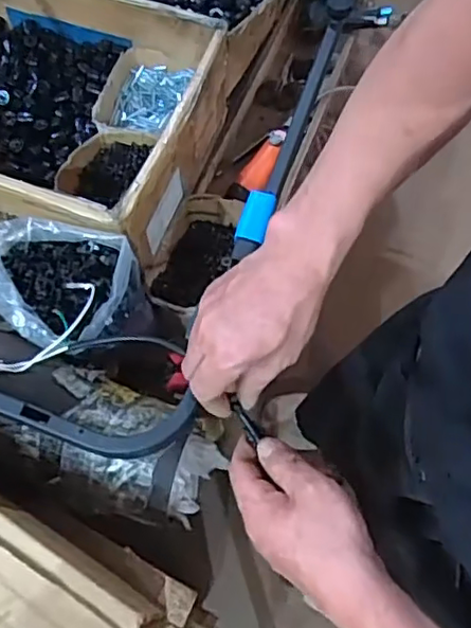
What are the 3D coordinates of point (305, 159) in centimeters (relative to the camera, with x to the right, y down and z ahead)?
(10.9, -24.6, 95.0)

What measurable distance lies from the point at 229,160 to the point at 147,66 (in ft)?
0.648

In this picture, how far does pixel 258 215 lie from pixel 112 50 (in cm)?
48.9

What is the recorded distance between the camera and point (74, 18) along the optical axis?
890 mm

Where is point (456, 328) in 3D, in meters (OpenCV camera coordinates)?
(0.136, 0.006, 0.396)

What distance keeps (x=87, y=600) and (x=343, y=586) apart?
18.1cm

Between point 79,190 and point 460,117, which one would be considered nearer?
point 460,117

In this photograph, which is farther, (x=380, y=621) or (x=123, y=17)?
(x=123, y=17)

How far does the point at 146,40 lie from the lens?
0.866 meters

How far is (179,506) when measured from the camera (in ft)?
1.928

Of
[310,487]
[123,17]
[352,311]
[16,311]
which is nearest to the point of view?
[310,487]

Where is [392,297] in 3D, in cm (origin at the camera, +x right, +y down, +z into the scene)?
(38.2, -5.3, 155.6)

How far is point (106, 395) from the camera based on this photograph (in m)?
0.603

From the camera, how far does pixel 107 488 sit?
578 mm

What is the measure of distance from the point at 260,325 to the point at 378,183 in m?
0.136

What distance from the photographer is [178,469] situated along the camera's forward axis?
1.919 feet

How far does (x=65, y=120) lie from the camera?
885 millimetres

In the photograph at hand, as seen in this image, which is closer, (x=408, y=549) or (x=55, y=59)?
(x=408, y=549)

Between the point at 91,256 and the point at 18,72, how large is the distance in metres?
0.412

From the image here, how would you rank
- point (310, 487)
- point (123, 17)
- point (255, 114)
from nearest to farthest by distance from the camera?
point (310, 487) → point (123, 17) → point (255, 114)

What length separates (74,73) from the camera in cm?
90.4

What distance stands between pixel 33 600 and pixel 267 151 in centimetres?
65.0

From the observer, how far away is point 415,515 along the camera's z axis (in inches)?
20.96
